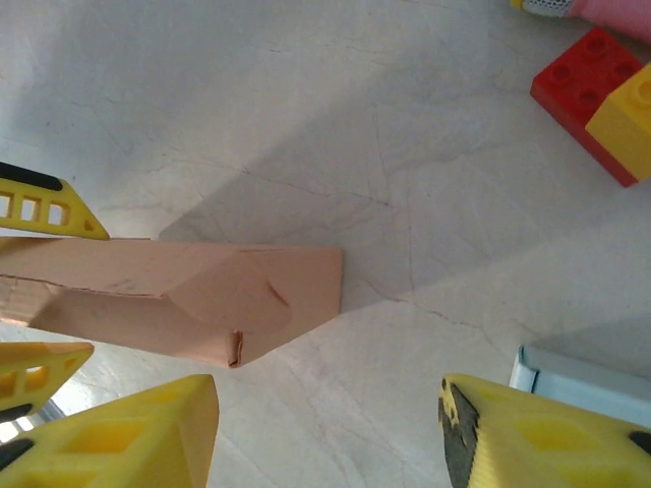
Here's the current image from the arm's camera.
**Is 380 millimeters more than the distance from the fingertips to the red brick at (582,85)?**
Yep.

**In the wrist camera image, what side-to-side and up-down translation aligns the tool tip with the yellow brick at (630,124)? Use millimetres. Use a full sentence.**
The move is 106 millimeters to the right and 49 millimeters up.

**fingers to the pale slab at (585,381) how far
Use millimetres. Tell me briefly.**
I'd put it at 120 millimeters.

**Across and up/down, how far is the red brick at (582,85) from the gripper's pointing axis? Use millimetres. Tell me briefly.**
Move 111 millimeters to the right and 59 millimeters up.

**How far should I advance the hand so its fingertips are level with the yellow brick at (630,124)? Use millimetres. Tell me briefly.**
It's 75 millimeters.

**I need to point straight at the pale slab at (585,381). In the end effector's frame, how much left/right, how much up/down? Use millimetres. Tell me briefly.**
Shift 101 millimeters to the right and 43 millimeters down.

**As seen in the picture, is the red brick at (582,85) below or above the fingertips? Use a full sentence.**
The red brick at (582,85) appears above the fingertips in the picture.

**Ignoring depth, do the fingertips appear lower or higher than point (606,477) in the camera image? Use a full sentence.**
The fingertips are higher in the camera image.

